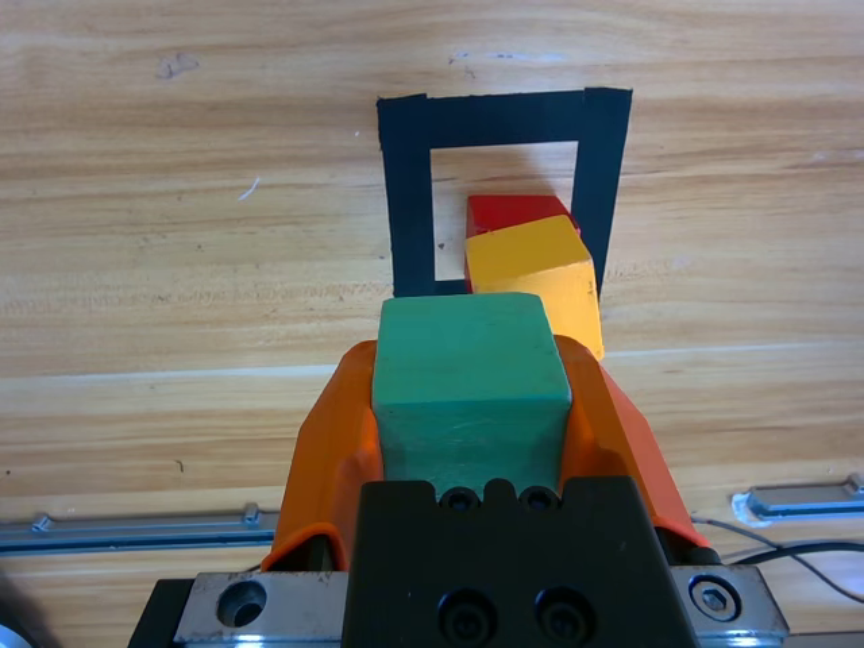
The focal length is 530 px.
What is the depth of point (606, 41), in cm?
20.2
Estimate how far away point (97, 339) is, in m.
0.269
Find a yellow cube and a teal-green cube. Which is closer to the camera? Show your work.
Yellow cube: at (537, 257), depth ≈ 17.3 cm
Teal-green cube: at (469, 384), depth ≈ 11.0 cm
Comparison: 11.0 < 17.3
Closer: teal-green cube
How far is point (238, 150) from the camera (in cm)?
22.0
